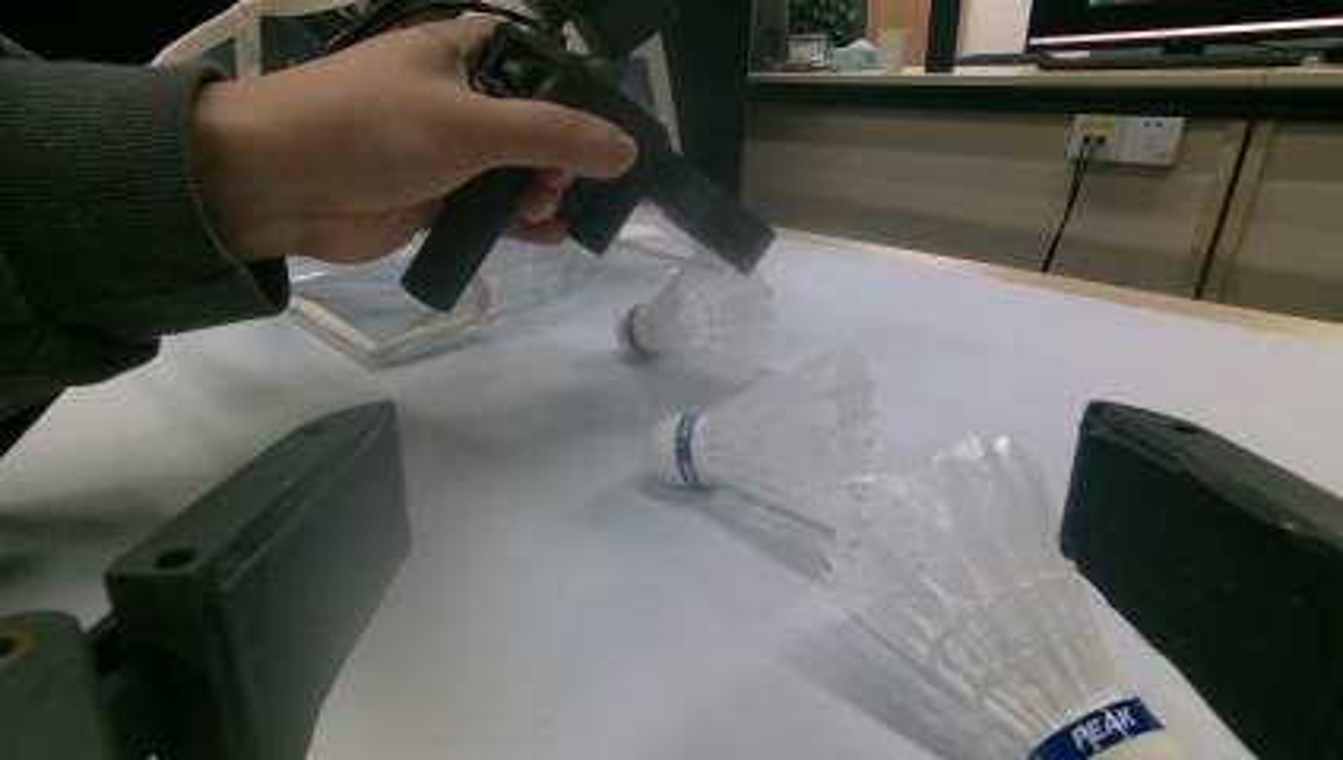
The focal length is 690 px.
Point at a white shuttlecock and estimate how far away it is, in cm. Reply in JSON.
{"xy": [701, 324], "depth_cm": 32.7}
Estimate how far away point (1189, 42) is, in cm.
146.0
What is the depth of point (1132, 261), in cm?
135.2
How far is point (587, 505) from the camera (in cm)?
24.2
